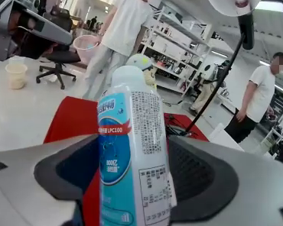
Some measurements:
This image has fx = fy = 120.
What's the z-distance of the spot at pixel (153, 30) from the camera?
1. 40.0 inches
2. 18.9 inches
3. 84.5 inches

3

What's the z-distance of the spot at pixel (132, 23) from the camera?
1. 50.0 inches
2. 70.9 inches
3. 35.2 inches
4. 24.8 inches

3

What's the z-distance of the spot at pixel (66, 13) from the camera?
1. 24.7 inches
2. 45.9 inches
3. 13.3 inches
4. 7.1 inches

2

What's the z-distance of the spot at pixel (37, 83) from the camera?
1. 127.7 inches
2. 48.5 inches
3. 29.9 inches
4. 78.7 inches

2

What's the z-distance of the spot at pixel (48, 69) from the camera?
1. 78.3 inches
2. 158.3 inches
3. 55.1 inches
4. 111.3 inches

3

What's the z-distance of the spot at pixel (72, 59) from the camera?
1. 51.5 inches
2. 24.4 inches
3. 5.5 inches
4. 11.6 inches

1

